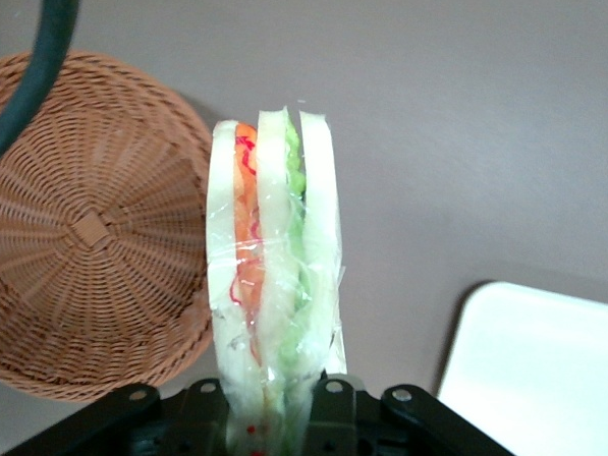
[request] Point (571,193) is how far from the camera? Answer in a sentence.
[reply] Seen from the camera, point (571,193) lies at a depth of 13.9 inches.
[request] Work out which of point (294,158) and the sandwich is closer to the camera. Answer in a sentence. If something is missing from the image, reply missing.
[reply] Between point (294,158) and the sandwich, the lens is nearest to the sandwich.
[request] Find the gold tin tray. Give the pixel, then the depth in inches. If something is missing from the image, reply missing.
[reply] missing
